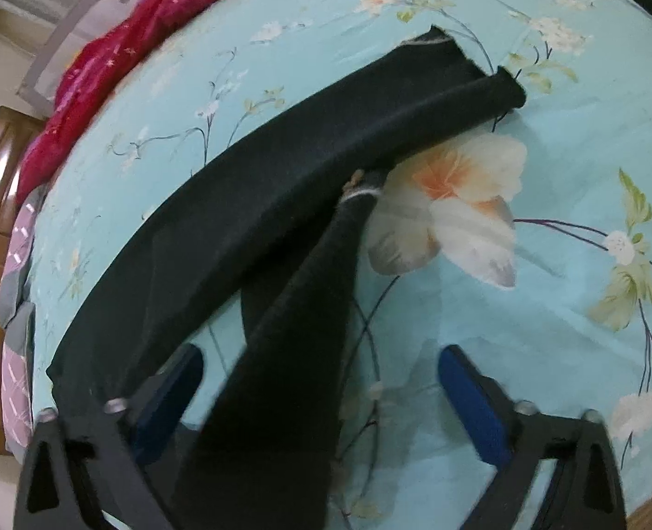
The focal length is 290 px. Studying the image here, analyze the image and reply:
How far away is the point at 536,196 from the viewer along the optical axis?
0.116 metres

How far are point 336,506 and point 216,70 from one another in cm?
43.7

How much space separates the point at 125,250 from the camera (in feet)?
0.776

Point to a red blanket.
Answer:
[105,75]

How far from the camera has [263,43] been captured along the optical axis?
0.850 feet

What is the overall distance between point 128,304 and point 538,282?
305 millimetres

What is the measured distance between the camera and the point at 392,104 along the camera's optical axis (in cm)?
15.0

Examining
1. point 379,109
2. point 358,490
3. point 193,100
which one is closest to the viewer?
point 358,490

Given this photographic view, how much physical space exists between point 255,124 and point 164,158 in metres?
0.131

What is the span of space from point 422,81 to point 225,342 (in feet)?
0.693

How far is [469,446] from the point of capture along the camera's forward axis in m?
0.106

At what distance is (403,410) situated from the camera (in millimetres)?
124

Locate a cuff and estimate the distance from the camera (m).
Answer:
[504,90], 0.114 m

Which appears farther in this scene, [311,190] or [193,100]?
[193,100]

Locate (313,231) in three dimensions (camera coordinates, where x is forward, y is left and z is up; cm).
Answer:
(15.9, 0.7, 1.8)

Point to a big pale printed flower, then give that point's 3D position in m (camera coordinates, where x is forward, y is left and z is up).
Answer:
(452, 210), at (0.135, -0.065, 0.028)

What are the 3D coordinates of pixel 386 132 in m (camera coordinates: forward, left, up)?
(0.134, -0.031, 0.068)

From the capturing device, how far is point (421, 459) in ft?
0.372

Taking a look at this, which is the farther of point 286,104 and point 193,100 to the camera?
point 193,100

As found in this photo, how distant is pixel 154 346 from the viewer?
0.186 metres
